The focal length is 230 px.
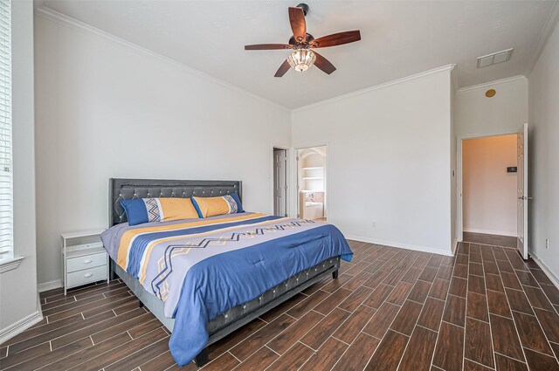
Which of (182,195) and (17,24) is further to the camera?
(182,195)

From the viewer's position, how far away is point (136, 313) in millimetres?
2213

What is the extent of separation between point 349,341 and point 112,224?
3.07 metres

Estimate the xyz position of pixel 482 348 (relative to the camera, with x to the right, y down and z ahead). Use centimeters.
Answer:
(151, 122, 171)

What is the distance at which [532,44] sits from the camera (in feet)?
10.5

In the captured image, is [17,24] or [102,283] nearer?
[17,24]

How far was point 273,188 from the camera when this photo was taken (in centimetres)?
582

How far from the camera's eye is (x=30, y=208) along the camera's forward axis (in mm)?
2047

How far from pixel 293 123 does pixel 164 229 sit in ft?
14.8

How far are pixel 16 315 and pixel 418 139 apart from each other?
557 cm

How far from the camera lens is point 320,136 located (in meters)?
5.59

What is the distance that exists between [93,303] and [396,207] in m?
4.73

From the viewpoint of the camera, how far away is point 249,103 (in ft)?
16.5

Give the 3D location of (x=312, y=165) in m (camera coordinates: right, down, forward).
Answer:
(1.22, -0.75, 8.58)

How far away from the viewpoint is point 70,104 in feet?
9.19

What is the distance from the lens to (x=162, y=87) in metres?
3.60

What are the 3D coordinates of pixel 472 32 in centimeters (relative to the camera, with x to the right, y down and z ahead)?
(247, -195, 294)

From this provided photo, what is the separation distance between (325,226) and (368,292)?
863 millimetres

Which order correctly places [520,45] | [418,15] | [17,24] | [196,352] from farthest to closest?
[520,45]
[418,15]
[17,24]
[196,352]

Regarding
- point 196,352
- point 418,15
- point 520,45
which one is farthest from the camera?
point 520,45

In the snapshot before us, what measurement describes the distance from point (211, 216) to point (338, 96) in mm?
3812

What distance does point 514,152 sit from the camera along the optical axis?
17.1ft

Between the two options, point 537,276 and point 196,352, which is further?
point 537,276
